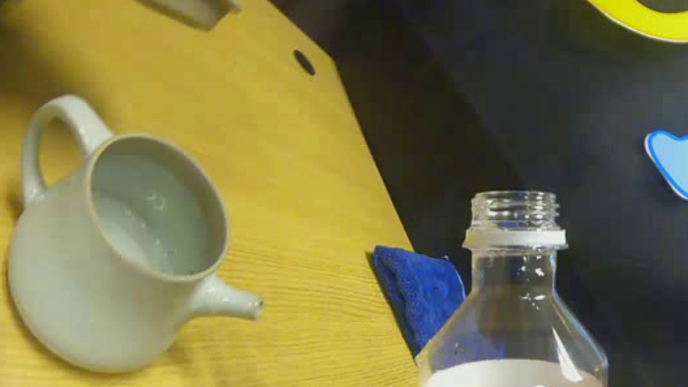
Prompt: Camera distance of the spot at pixel 386,102 (m)?
Response: 0.631

Prompt: Camera distance of the spot at pixel 319,215 (m)?
Response: 0.420

Prompt: Camera distance of the spot at pixel 461,192 (m)?
Response: 0.520

Prompt: Camera distance of the spot at pixel 395,215 (m)?
Response: 0.559

Prompt: Camera distance of the spot at pixel 306,201 (m)?
Response: 0.421

Prompt: Camera distance of the spot at pixel 349,55 (m)?
Response: 0.682

Prompt: Find the depth of the spot at pixel 498,336. Give it in m.
Response: 0.094

Prompt: Roughly how far is the spot at pixel 319,215 from the spot at pixel 498,336 in the actual scene (m)?
Response: 0.332

